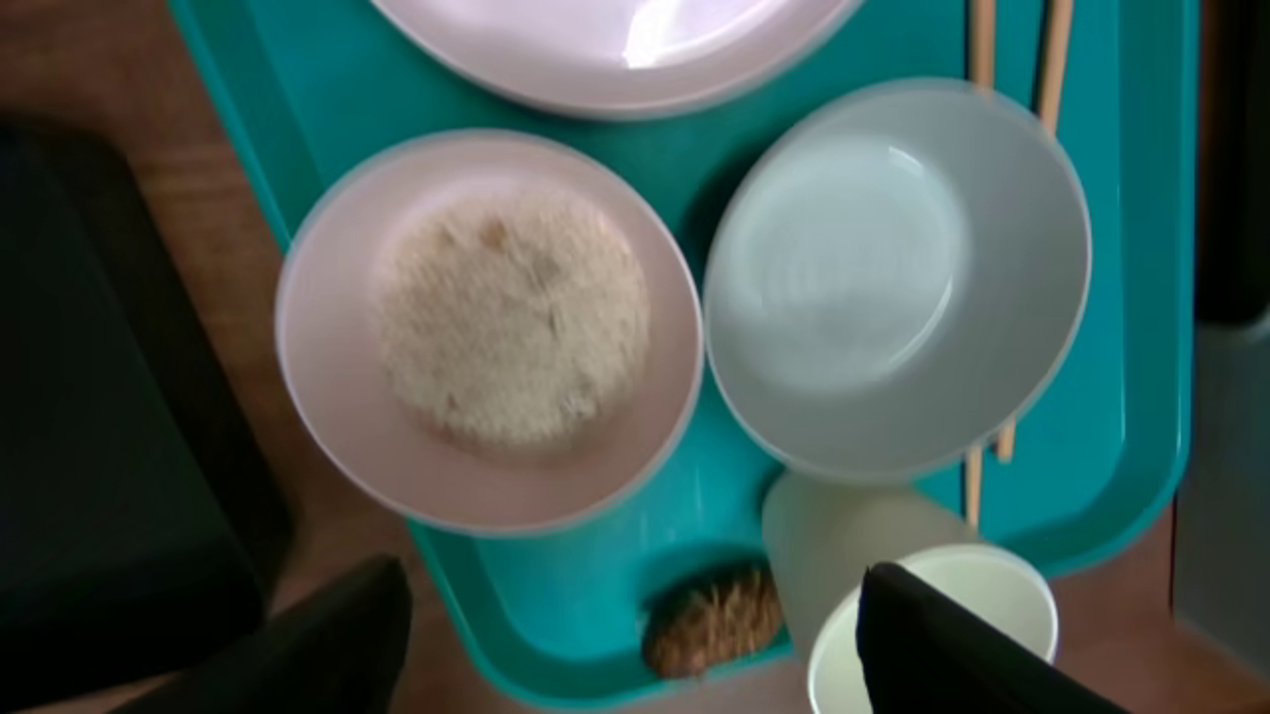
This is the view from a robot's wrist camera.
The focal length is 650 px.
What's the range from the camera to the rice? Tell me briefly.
It's 0.213 m away.
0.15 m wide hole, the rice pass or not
yes
